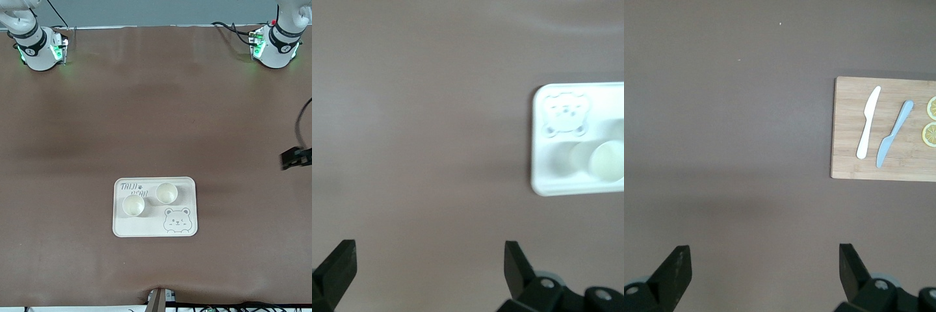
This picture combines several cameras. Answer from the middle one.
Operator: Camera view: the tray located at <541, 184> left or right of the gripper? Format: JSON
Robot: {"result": "right"}
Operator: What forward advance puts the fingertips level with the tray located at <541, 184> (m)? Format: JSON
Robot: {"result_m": 0.352}
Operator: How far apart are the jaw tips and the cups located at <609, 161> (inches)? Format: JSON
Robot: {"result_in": 16.2}
